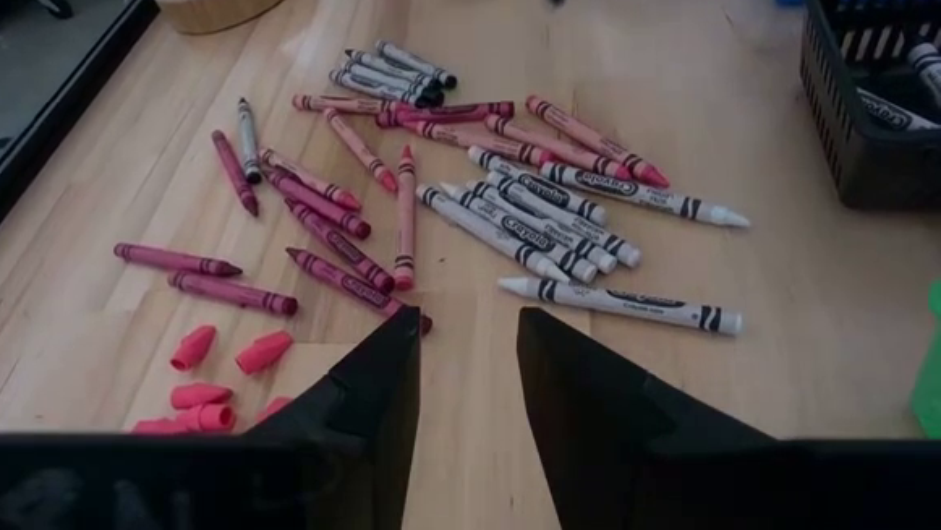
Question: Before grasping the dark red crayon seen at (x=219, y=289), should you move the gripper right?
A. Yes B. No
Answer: B

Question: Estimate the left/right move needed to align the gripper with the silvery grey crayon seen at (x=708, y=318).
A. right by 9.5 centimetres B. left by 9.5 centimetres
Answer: A

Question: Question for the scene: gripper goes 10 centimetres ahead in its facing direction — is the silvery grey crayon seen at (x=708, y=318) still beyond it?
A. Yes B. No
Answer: B

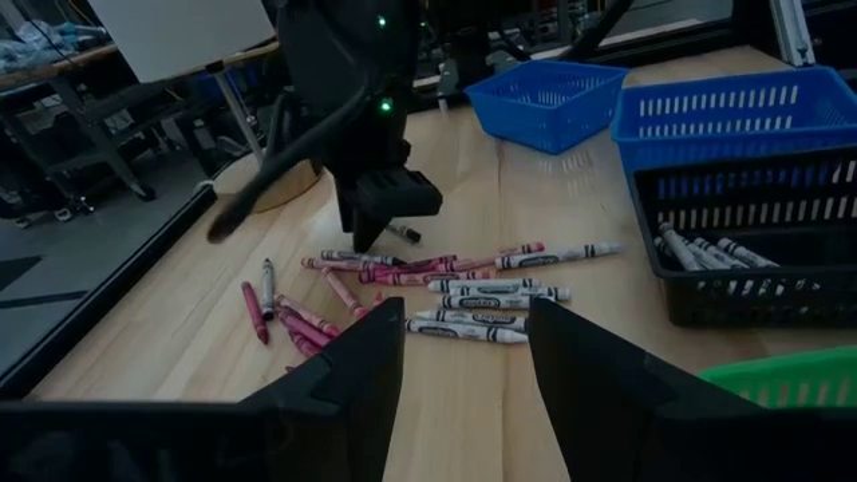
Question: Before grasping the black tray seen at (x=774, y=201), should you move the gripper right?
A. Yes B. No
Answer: A

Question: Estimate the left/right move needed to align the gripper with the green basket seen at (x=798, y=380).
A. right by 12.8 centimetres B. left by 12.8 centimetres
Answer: A

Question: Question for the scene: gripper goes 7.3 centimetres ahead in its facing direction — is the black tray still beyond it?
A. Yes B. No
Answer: A

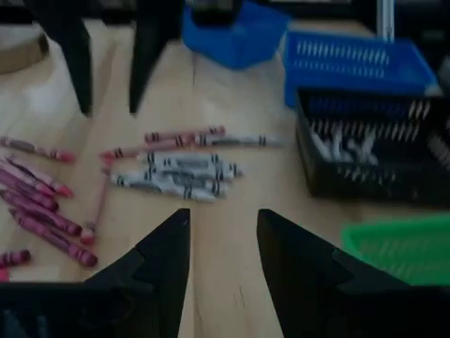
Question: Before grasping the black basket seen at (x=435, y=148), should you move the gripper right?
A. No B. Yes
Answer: B

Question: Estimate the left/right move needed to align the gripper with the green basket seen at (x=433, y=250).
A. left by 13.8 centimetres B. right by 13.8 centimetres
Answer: B

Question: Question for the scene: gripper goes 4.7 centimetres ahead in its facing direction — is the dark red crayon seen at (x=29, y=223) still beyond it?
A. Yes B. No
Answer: A

